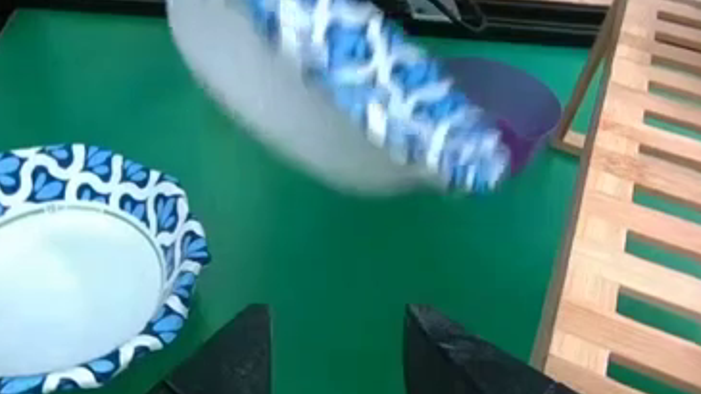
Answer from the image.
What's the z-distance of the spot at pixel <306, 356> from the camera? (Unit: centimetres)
approx. 35 cm
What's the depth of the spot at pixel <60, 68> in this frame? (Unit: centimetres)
approx. 54 cm
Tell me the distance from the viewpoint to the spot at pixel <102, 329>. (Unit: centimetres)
approx. 34 cm
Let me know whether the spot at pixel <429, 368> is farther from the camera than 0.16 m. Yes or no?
no
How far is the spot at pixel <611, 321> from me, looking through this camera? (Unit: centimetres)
approx. 18 cm
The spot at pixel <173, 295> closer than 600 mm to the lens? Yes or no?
yes
